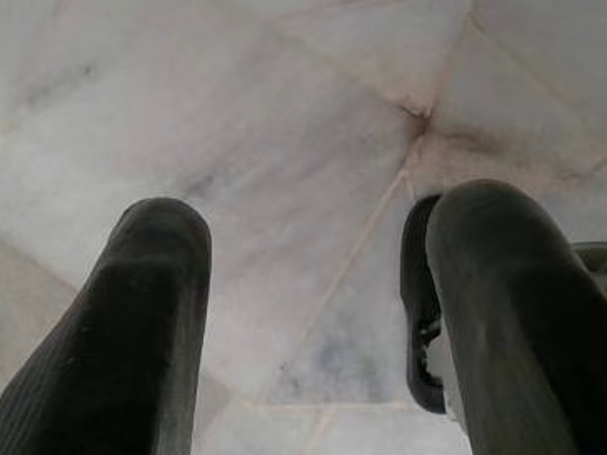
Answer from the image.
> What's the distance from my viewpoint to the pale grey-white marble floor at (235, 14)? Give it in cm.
63.9
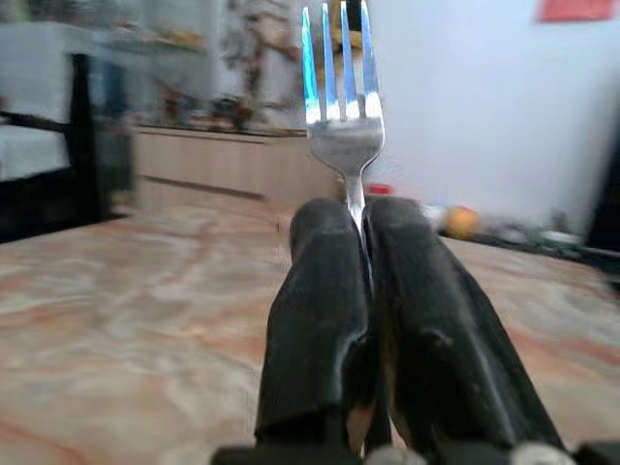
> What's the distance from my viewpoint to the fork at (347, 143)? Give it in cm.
10.9
